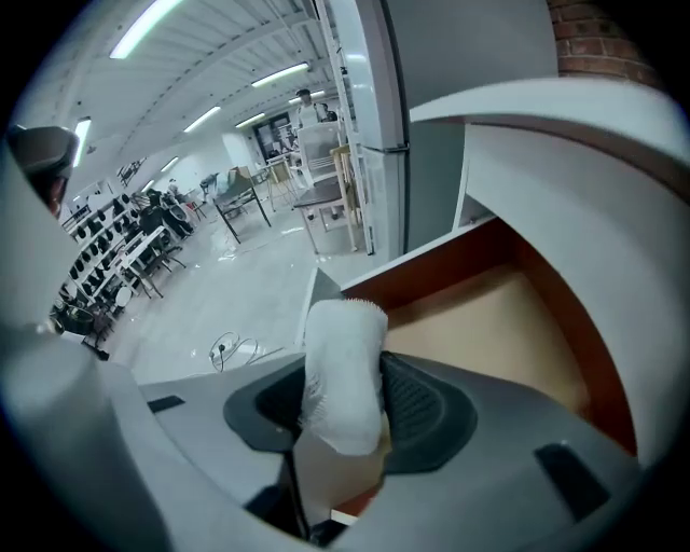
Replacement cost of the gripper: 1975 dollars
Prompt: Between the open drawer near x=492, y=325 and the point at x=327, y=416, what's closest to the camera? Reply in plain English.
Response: Of the open drawer near x=492, y=325 and the point at x=327, y=416, nearest the camera position is the point at x=327, y=416.

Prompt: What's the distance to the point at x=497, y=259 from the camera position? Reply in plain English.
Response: The estimated depth of the point at x=497, y=259 from the camera is 20.1 cm.

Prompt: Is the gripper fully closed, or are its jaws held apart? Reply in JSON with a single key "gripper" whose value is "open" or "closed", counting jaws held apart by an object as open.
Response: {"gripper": "open"}

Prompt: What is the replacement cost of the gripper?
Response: 1975 dollars

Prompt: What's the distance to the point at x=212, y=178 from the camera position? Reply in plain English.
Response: Looking through the camera, the point at x=212, y=178 is about 115.7 cm away.

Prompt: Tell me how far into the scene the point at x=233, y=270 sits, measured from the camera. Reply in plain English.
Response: The point at x=233, y=270 sits 143.7 cm from the camera.

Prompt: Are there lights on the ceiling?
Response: Yes, several long ones.

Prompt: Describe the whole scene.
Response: A gripper holds a fuzzy white object beside an open drawer with reddish-brown sides and a tan bottom. Behind it is a large bright room with a pale floor, chairs, tables and shelves full of dark items. Long lights run along the white ceiling, and a person is visible in the background.

